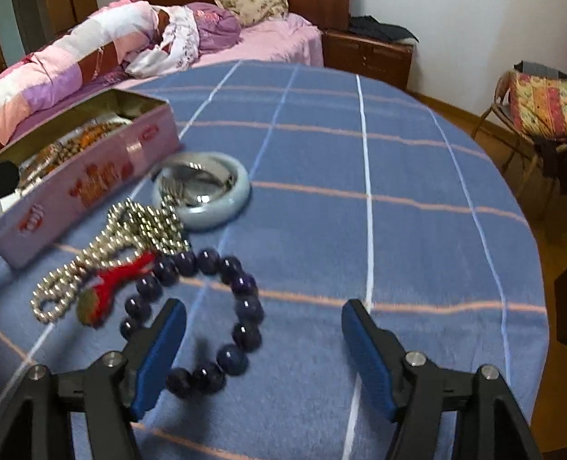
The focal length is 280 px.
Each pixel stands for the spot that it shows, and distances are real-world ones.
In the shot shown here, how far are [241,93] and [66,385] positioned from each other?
0.340 m

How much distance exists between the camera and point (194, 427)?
100 mm

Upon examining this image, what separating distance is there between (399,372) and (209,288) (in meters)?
0.114

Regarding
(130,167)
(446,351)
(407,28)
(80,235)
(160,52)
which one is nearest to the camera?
(446,351)

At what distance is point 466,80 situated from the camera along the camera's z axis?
4.755 ft

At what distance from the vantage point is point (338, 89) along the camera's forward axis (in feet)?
1.063

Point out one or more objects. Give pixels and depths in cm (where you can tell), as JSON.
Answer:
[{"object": "silver chain", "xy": [117, 239]}, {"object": "purple bead bracelet", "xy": [243, 311]}, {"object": "tin", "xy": [85, 189], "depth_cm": 18.0}, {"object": "counter", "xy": [405, 239], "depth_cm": 17.3}]

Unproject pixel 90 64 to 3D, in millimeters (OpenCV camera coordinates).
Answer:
(-653, -585, 667)

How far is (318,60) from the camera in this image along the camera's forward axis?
1357mm

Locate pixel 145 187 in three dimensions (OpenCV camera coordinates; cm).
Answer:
(-11.4, -3.6, 21.1)

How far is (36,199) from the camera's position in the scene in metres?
0.143

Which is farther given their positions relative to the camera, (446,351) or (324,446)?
(446,351)

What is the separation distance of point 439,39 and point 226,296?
6.861ft

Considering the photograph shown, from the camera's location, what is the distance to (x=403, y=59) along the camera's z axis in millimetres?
1244

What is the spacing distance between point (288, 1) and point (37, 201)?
186.0 centimetres

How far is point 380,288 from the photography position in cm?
15.1

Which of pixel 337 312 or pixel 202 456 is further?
pixel 337 312

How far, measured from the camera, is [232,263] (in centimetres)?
15.5
